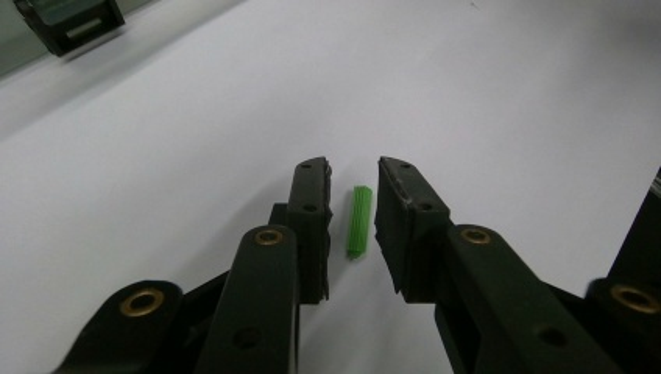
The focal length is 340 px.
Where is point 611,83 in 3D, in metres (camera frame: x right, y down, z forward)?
(0.145, -0.053, 0.171)

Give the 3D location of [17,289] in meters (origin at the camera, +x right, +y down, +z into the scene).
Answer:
(-0.089, 0.029, 0.096)

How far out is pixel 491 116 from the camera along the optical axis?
149mm

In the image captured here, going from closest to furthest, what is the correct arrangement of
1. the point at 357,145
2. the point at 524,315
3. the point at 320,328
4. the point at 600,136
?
the point at 524,315
the point at 320,328
the point at 357,145
the point at 600,136

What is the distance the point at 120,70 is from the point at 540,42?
19.6 cm

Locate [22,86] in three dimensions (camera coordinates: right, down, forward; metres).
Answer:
(-0.108, -0.035, 0.118)

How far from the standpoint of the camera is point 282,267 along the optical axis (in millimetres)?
62

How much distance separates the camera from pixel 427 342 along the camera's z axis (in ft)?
0.359

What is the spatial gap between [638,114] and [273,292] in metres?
0.204

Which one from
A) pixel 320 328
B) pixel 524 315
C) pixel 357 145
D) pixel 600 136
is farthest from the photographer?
pixel 600 136

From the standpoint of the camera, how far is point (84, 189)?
0.109 m

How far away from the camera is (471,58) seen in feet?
0.524

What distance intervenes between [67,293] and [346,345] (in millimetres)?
84

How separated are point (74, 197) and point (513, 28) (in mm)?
207

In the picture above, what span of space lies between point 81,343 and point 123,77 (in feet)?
0.352

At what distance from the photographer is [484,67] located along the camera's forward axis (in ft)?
0.523

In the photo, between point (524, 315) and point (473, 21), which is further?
point (473, 21)

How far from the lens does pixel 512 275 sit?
0.060m

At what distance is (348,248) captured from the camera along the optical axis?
113mm

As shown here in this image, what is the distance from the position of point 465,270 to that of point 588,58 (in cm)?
17.8

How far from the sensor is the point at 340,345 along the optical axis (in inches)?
4.13

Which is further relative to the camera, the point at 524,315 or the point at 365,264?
the point at 365,264
